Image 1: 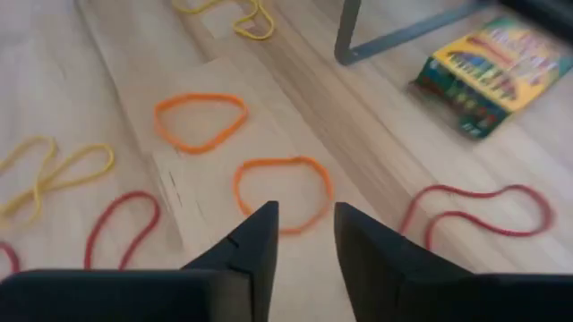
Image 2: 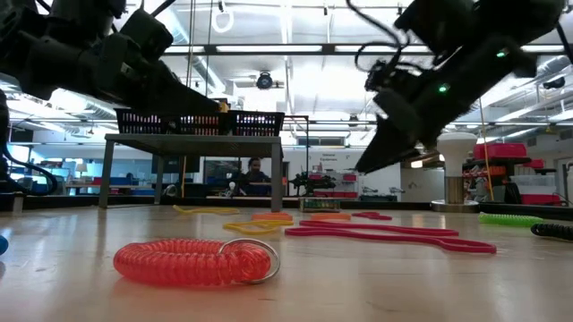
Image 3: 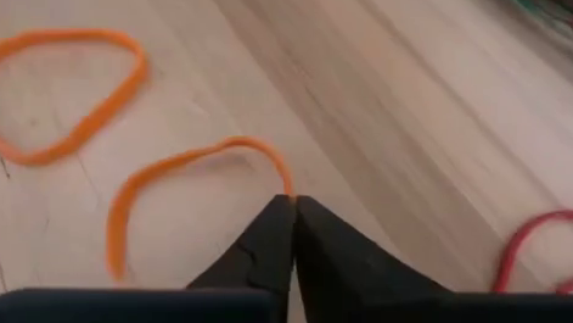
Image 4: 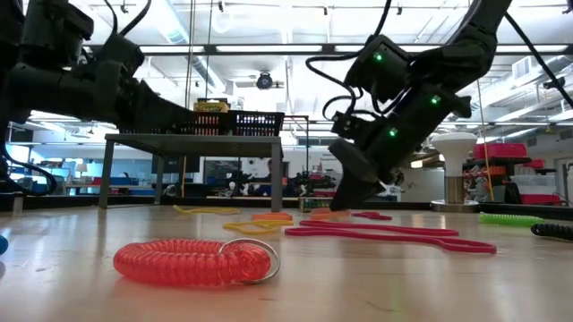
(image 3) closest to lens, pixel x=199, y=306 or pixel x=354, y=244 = Pixel x=199, y=306
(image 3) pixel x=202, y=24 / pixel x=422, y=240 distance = 107 mm
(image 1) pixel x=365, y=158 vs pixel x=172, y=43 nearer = Pixel x=365, y=158
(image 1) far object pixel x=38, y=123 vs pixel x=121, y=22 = Pixel x=121, y=22
